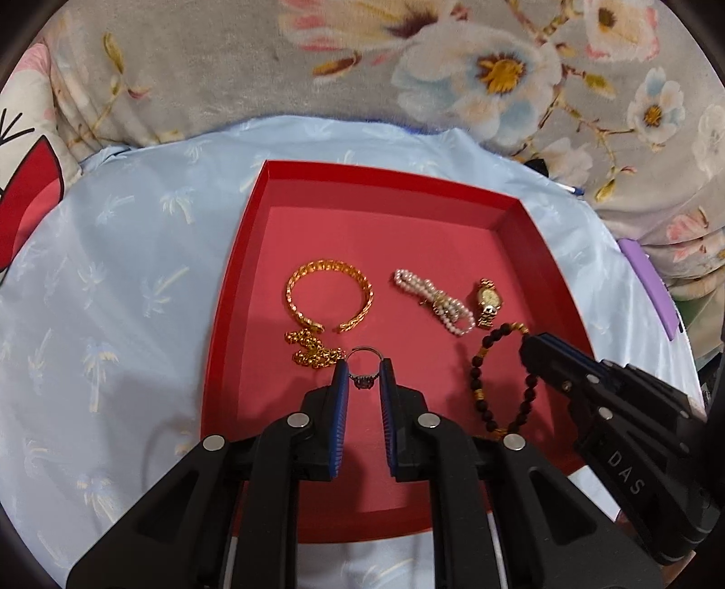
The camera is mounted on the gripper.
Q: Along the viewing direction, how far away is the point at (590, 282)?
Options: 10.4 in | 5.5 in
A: 10.4 in
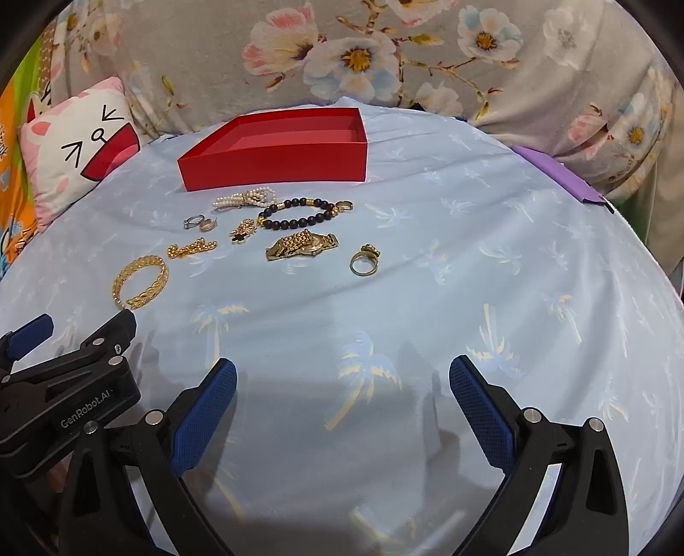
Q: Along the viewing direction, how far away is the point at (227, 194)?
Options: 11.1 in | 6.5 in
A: 11.1 in
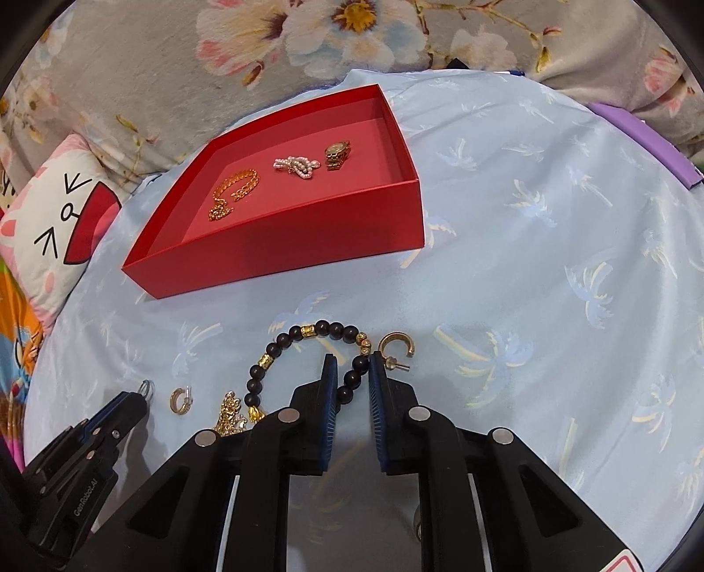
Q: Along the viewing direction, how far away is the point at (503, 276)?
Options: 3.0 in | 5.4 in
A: 5.4 in
